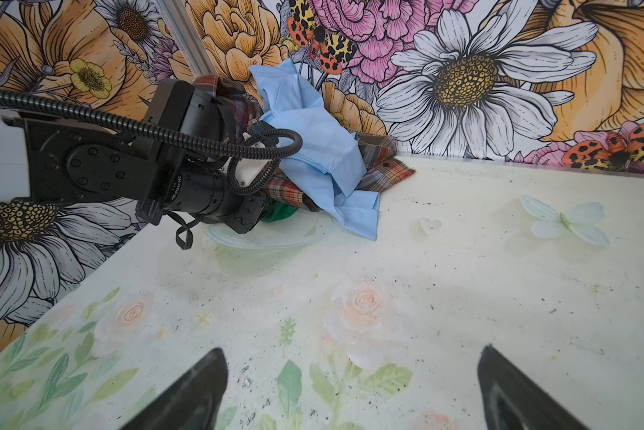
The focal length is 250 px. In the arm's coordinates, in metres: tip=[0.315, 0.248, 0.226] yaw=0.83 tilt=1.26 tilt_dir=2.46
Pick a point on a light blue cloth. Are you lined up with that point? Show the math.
Light blue cloth: at (327, 169)
Spot straight below the gripper: below the picture
Gap right in the picture: about -0.066 m
Gap up in the picture: about 0.327 m
Picture right, in the arm's axes = (cos(yaw), sin(yaw)) = (cos(0.83), sin(0.83)) = (0.675, 0.738)
Picture up, in the arm's axes = (-sin(yaw), cos(yaw)) = (-0.738, 0.675)
Move = gap right * picture right + gap up * picture up = -0.066 * (0.675, 0.738) + 0.327 * (-0.738, 0.675) = (-0.286, 0.172) m
New position = tip + move = (0.315, 0.248) + (-0.286, 0.172) = (0.029, 0.420) m
Distance to move = sqrt((-0.286)^2 + 0.172^2) = 0.334 m
Lined up (within 0.02 m)? 0.334 >= 0.02, so no
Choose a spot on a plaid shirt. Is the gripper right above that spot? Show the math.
Plaid shirt: at (387, 170)
Spot straight below the gripper: below the picture
Gap right in the picture: about 0.037 m
Gap up in the picture: about 0.385 m
Picture right, in the arm's axes = (cos(yaw), sin(yaw)) = (cos(0.83), sin(0.83)) = (0.675, 0.738)
Picture up, in the arm's axes = (-sin(yaw), cos(yaw)) = (-0.738, 0.675)
Move = gap right * picture right + gap up * picture up = 0.037 * (0.675, 0.738) + 0.385 * (-0.738, 0.675) = (-0.259, 0.287) m
New position = tip + move = (0.315, 0.248) + (-0.259, 0.287) = (0.056, 0.535) m
Distance to move = sqrt((-0.259)^2 + 0.287^2) = 0.387 m
Lined up (within 0.02 m)? 0.387 >= 0.02, so no
